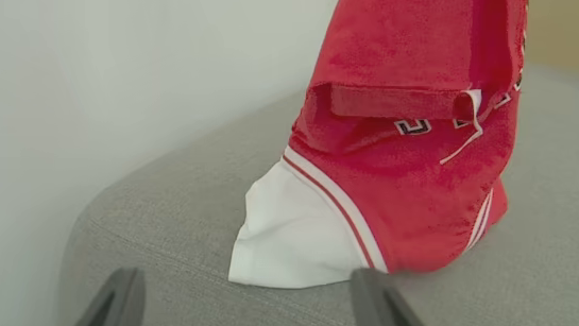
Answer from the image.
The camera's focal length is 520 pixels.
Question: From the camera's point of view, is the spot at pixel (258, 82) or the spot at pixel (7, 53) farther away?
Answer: spot at pixel (258, 82)

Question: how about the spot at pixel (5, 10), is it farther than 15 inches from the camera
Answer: Yep

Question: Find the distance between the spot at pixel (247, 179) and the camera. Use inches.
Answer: 20.4

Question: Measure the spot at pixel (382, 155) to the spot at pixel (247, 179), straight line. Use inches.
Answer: 7.0

